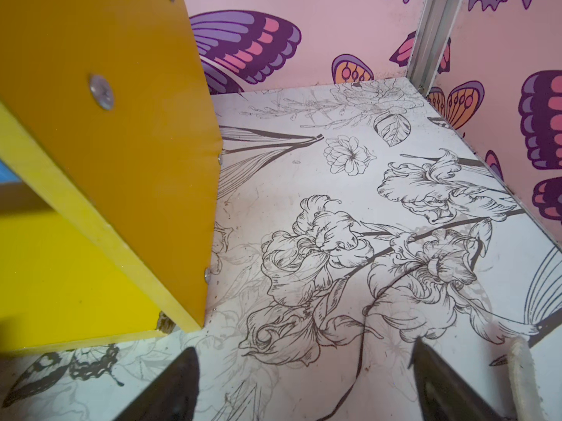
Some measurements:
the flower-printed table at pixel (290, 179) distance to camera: 10 in.
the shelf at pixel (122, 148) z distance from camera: 4 in.
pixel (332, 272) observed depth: 8 in.
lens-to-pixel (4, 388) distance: 7 in.
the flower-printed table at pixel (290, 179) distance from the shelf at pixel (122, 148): 7 in.
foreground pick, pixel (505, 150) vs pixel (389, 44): Pixel (505, 150).
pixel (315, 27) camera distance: 15 in.
